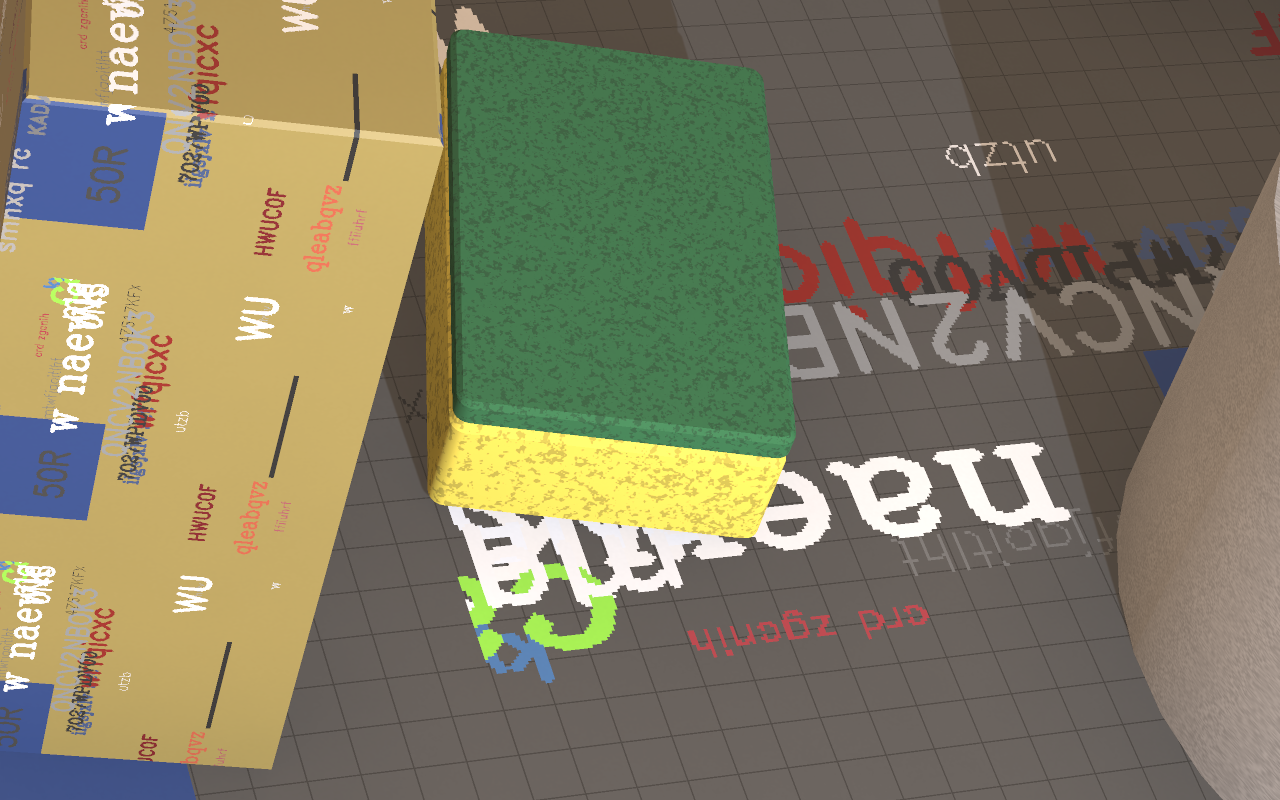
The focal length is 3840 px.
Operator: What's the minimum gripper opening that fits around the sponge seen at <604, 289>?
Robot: ~7.0 centimeters
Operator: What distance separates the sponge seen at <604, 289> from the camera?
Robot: ~71.6 centimeters
